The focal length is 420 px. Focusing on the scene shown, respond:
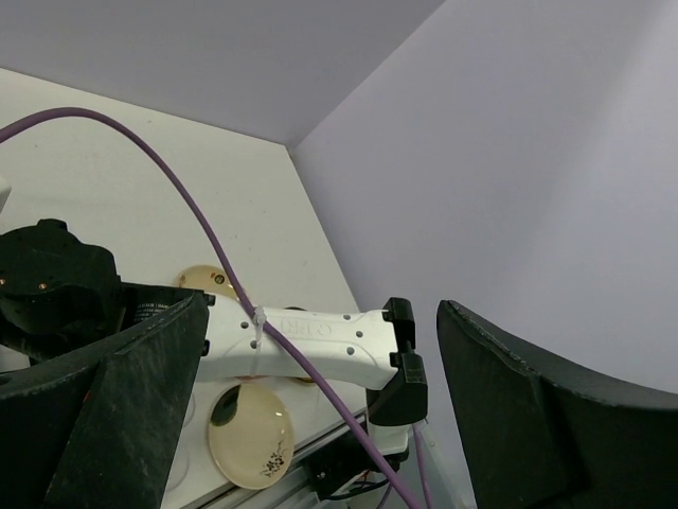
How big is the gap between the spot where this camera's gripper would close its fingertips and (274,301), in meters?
0.681

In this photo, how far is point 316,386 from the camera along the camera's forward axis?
782 mm

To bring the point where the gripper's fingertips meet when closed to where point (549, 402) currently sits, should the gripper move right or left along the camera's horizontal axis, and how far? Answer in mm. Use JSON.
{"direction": "right", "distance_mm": 42}

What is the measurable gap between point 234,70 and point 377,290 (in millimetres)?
589

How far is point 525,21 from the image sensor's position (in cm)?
81.9

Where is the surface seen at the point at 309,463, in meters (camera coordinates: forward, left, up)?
(0.673, 0.045, -0.337)

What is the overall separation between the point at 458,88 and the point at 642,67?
0.330 meters

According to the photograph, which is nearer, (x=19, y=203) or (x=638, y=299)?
(x=19, y=203)

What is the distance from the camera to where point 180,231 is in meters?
0.736

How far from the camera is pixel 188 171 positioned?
32.44 inches

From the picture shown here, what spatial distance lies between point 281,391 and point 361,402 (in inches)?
8.11

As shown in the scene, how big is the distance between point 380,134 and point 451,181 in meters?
0.225

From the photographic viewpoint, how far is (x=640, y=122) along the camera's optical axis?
28.13 inches

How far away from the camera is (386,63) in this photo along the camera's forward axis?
100.9 centimetres

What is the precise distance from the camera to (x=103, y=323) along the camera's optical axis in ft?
1.027

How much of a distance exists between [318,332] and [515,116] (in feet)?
2.268

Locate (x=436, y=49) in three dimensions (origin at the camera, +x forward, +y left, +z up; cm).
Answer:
(93.0, -22.5, 47.0)

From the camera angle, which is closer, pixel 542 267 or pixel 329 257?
pixel 542 267

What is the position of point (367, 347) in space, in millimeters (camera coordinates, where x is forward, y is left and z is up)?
(382, -27, -83)

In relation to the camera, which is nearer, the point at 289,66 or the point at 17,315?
the point at 17,315

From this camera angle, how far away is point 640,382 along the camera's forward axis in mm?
719

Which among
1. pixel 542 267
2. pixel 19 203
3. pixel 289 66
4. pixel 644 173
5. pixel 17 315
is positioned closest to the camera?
pixel 17 315

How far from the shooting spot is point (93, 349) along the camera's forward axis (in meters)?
0.096

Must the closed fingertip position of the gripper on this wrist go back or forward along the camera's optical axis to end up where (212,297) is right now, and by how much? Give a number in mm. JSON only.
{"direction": "forward", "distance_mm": 218}

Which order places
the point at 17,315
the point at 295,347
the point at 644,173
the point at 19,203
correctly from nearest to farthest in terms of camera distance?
the point at 17,315, the point at 295,347, the point at 19,203, the point at 644,173

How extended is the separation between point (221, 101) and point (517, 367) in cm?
94.2

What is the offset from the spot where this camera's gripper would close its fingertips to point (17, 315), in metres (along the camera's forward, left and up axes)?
(0.127, 0.210, -0.021)
